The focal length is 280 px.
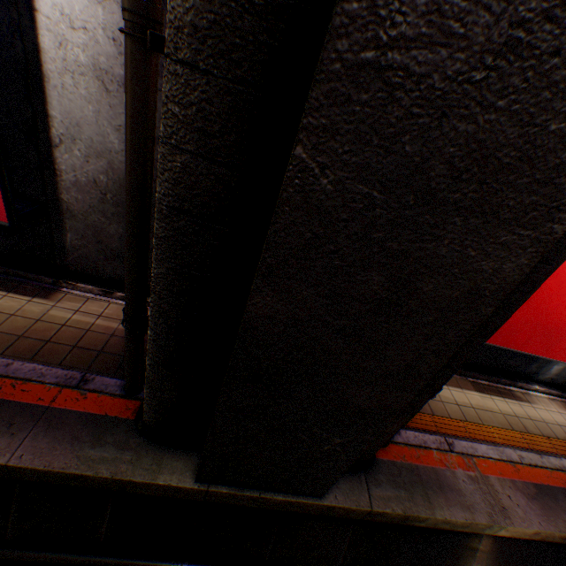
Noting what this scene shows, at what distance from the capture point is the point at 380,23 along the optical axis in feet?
3.46

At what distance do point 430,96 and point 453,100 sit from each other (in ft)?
0.33

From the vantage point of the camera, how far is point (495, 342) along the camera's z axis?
15.9ft

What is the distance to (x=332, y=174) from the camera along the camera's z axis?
135 cm

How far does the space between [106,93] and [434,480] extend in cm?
669

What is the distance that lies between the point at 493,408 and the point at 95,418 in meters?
6.83

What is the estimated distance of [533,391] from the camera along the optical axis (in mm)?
6441

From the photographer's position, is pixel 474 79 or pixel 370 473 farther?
pixel 370 473

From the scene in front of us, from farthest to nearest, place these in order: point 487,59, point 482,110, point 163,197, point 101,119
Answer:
point 101,119 > point 163,197 > point 482,110 > point 487,59

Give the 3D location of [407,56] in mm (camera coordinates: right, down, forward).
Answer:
(486, -888, 1107)

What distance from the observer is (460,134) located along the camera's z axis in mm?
1259

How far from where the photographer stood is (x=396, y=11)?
1035mm

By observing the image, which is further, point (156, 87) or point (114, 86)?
point (114, 86)

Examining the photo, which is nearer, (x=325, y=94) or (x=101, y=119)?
(x=325, y=94)

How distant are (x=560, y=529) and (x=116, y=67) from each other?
8.37 metres

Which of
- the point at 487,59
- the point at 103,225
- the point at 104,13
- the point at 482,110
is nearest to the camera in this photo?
the point at 487,59

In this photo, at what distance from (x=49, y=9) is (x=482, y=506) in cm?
802

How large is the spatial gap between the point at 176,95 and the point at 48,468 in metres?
3.68

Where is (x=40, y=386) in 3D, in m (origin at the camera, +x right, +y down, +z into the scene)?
(-2.98, 1.28, 3.47)

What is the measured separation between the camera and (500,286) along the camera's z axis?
1.71 m

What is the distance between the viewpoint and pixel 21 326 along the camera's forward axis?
402 cm

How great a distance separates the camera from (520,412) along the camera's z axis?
572 centimetres

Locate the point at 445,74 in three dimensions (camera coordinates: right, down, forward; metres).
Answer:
(0.65, -0.84, 1.14)
